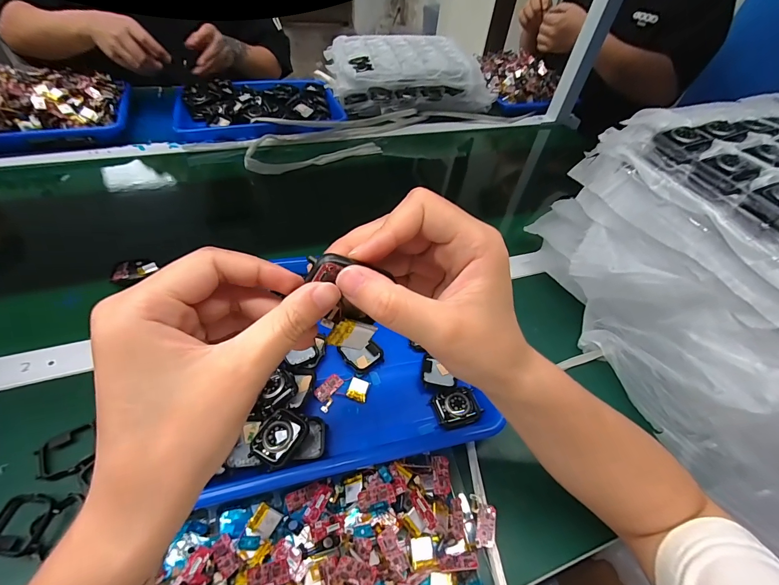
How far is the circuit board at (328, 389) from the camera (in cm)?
34.2
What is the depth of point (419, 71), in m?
0.791
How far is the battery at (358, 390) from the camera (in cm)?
34.3
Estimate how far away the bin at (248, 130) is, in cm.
73.5
